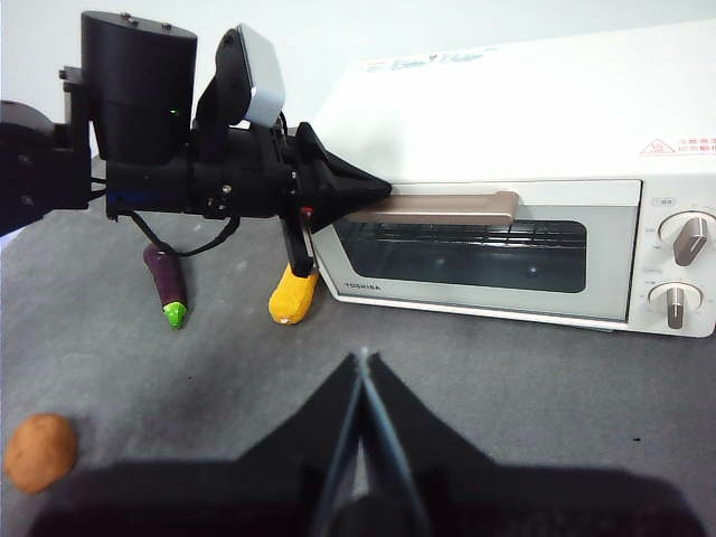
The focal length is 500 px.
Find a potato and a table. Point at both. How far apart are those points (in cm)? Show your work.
Potato: at (43, 452), depth: about 50.9 cm
Table: at (537, 393), depth: about 46.0 cm
Gap across the image: about 48.7 cm
Depth gap = 50.9 - 46.0 = 4.9 cm
Straight-line distance = sqrt(gap across the image^2 + depth gap^2) = sqrt(48.7^2 + 4.9^2) = 48.9 cm
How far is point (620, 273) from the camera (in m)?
0.41
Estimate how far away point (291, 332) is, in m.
0.59
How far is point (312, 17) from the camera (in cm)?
74.1
